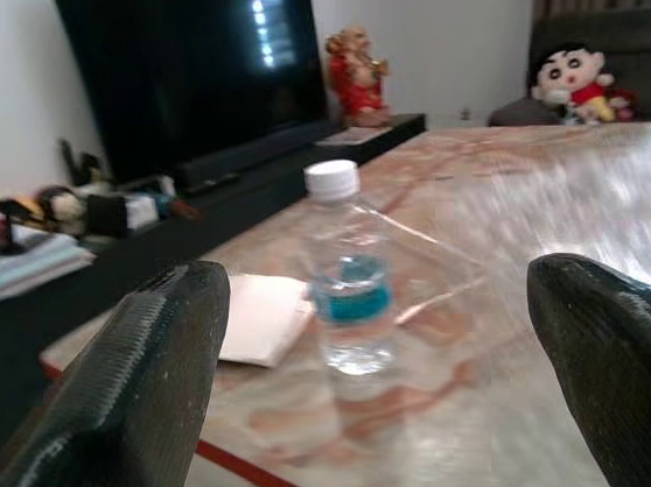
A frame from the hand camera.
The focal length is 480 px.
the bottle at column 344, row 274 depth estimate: 28.3 centimeters
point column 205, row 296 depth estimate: 8.7 centimeters
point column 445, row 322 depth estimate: 33.2 centimeters
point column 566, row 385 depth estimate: 8.6 centimeters
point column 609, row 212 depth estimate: 47.2 centimeters
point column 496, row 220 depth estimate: 49.6 centimeters
